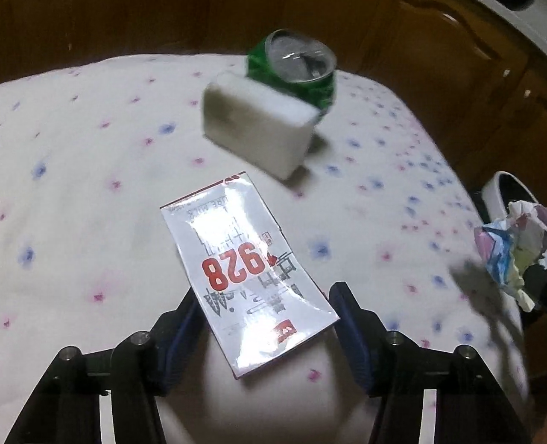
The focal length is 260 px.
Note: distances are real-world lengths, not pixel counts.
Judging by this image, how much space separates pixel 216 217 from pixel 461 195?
0.260 m

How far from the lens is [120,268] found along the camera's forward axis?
0.125 metres

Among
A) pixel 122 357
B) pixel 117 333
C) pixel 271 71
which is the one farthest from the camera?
pixel 271 71

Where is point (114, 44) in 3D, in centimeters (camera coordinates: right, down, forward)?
(-73.4, -82.9, 84.4)

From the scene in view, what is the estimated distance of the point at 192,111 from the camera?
0.204m

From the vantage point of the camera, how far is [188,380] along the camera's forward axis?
0.104 meters

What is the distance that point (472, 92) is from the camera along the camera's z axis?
450 mm

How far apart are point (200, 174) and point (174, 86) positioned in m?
0.123

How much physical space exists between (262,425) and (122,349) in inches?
3.07

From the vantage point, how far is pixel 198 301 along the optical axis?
0.098 metres

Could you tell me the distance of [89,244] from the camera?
0.413ft

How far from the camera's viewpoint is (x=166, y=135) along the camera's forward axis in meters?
0.183

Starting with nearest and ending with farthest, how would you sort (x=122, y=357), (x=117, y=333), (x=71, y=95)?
1. (x=122, y=357)
2. (x=117, y=333)
3. (x=71, y=95)

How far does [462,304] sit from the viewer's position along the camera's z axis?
0.158m

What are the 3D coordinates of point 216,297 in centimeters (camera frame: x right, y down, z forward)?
(-2.2, 3.0, 9.9)

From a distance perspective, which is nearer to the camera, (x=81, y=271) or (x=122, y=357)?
(x=122, y=357)

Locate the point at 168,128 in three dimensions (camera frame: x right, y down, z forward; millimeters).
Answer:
(-83, -75, 188)

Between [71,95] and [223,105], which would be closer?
[223,105]

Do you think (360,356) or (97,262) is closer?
(360,356)

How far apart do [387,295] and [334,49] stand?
0.804 m

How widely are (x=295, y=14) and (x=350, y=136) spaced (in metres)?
0.780

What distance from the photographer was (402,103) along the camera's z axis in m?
0.322

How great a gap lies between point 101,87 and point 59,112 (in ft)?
0.174
